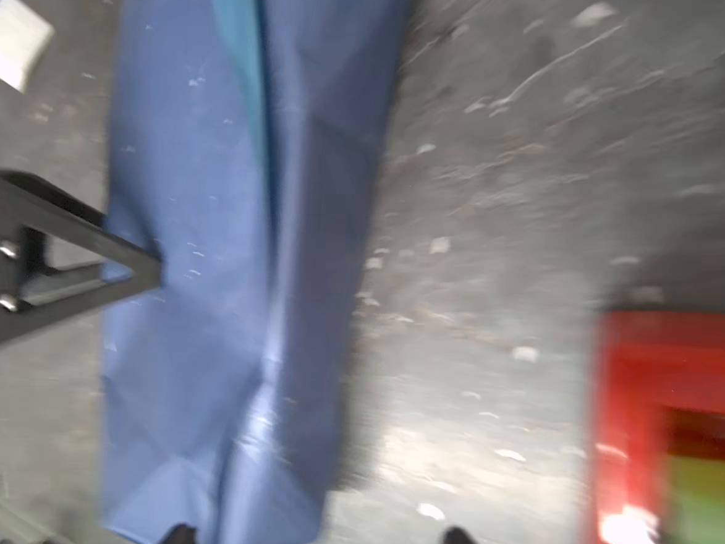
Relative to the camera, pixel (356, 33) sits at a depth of 17.9 centimetres.
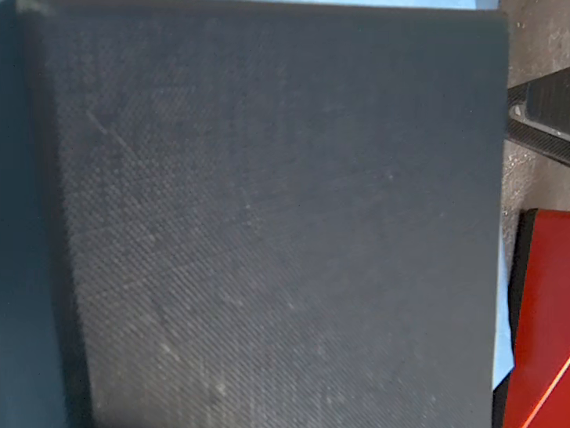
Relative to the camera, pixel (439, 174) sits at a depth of 14.1 centimetres.
